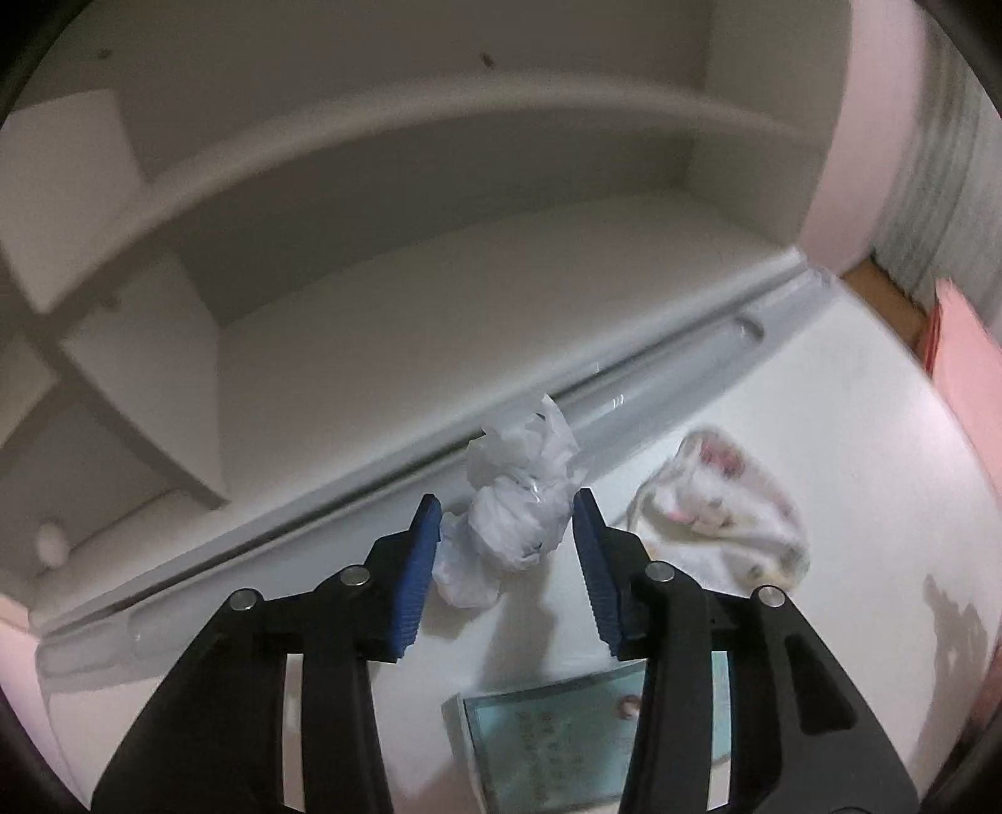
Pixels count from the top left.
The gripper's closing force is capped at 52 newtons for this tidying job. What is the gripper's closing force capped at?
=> 52 newtons
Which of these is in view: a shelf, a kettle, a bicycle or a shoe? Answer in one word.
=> Shelf
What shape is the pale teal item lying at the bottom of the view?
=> It is flat and rectangular.
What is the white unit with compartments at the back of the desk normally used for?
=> Storing or displaying things
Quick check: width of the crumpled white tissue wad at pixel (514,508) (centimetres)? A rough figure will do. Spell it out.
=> three centimetres
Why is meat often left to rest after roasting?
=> Resting helps the meat keep more of its juices when it is cut.
